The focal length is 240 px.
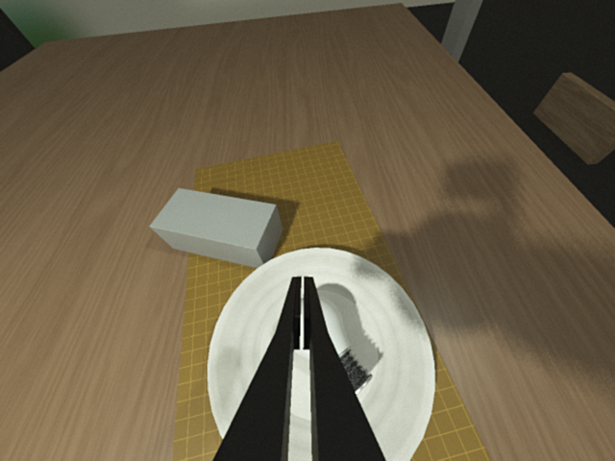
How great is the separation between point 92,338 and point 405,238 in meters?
0.349

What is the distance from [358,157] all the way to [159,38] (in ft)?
2.653

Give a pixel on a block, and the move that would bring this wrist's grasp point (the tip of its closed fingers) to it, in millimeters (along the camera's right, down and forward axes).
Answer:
(220,227), offset (-87, -32, 129)

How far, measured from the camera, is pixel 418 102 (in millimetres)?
436

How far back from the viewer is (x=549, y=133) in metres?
1.701

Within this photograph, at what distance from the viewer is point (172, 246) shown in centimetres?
28.7

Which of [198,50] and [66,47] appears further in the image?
[66,47]

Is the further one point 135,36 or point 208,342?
point 135,36

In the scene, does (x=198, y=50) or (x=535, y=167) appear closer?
(x=535, y=167)

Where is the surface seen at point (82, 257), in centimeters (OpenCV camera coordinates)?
(-28.1, 3.4, 29.6)

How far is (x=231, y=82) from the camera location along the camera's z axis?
0.536 m

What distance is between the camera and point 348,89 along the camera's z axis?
479 millimetres

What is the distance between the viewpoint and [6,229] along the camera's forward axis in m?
0.333

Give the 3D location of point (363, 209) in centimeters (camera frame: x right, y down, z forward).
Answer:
(7.2, -2.7, 30.5)

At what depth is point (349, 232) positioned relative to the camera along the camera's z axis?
0.287 meters

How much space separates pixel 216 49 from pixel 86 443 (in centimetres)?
81.5

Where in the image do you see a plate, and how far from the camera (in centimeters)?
(371, 336), 21.8 centimeters

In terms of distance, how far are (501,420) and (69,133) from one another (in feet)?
2.473

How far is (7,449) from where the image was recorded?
19.5 centimetres
